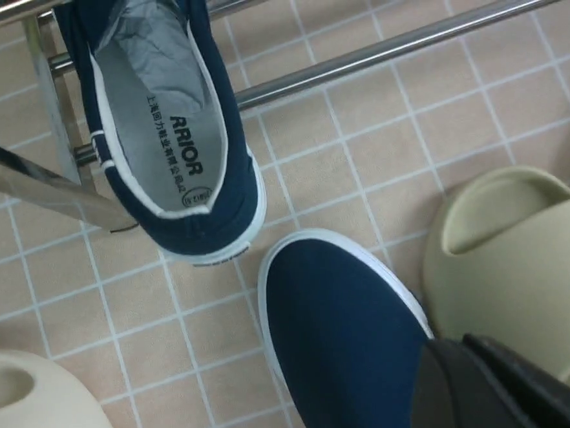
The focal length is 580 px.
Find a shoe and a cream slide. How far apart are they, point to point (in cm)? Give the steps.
Shoe: at (179, 167), depth ≈ 29.2 cm
Cream slide: at (15, 414), depth ≈ 35.5 cm
Offset across the image ≈ 17.7 cm
Depth offset = 35.5 − 29.2 = 6.3 cm
Straight-line distance = √(offset across the image² + depth offset²) = √(17.7² + 6.3²) = 18.8 cm
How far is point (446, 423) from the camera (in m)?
0.09
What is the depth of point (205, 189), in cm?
28.7
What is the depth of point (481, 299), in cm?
32.9
